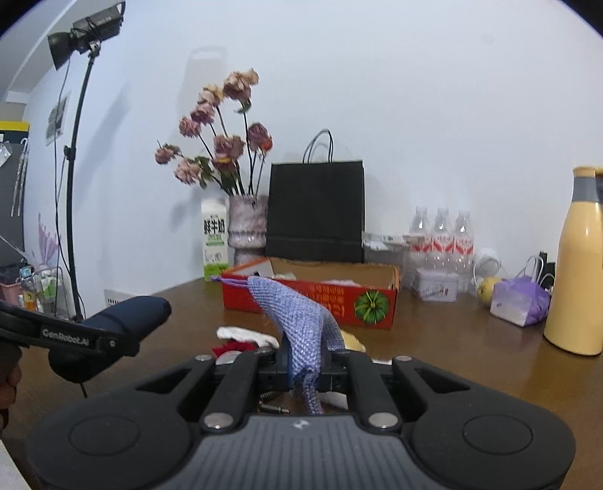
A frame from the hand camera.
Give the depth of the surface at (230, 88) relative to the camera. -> approx. 0.50 metres
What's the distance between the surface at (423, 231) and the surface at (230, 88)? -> approx. 0.60 metres
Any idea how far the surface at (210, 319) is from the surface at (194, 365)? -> approx. 0.42 metres
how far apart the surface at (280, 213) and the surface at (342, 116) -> approx. 0.35 metres
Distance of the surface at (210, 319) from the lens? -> approx. 0.48 metres
